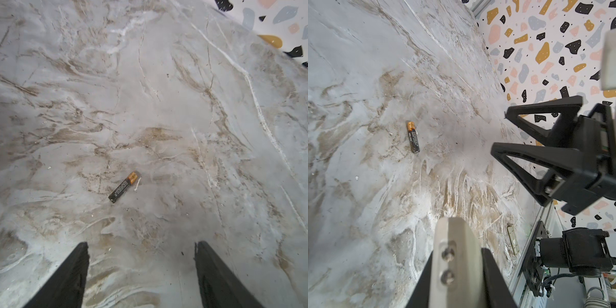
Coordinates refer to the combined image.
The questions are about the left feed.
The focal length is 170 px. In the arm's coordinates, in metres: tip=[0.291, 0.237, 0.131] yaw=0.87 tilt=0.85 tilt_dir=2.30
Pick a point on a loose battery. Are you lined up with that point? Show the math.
Loose battery: pixel (125, 186)
Going straight down, the gripper lands at: (126, 237)
Offset right in the picture ≈ -0.003 m
Offset up in the picture ≈ 0.054 m
Picture right, in the arm's axes = (cos(yaw), sin(yaw)) = (cos(0.87), sin(0.87)) = (0.645, 0.764)
Picture up, in the arm's axes = (-sin(yaw), cos(yaw)) = (-0.764, 0.645)
Move = offset right × picture right + offset up × picture up = -0.003 × (0.645, 0.764) + 0.054 × (-0.764, 0.645) = (-0.043, 0.033) m
Goal = tip + move = (0.291, 0.237) + (-0.043, 0.033) = (0.248, 0.270) m
Length of the move = √((-0.043)² + 0.033²) = 0.054 m
Lined up (within 0.02 m)? 0.054 ≥ 0.02, so no
